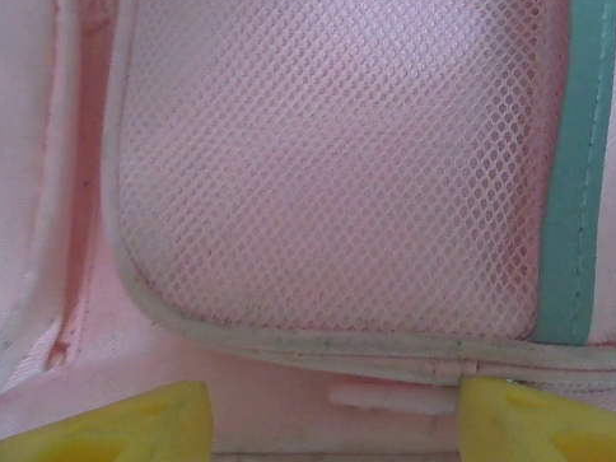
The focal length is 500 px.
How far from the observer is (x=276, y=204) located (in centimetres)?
9.8

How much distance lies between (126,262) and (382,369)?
55 millimetres

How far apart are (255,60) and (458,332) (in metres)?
0.067

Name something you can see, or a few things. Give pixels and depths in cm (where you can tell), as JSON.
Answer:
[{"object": "mesh pocket", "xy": [336, 127]}, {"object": "teal strip", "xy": [578, 127], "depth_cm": 9.0}]

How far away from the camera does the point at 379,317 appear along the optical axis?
98mm

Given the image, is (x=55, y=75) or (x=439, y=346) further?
(x=55, y=75)

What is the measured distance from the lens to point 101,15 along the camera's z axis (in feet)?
0.405

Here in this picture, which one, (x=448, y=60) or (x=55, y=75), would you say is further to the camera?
(x=55, y=75)

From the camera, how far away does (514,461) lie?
0.222 ft

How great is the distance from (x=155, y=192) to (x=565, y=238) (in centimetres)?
7.9

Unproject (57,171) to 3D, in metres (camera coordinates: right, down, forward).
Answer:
(-0.058, -0.014, 0.118)

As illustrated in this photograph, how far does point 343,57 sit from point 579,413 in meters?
0.073

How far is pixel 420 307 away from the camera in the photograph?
0.318 ft

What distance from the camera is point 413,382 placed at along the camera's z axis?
0.099 metres

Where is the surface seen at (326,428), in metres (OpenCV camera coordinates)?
(0.004, 0.043, 0.111)

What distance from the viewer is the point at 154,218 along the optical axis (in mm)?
101

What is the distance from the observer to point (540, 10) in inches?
3.73

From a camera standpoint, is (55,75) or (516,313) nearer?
(516,313)
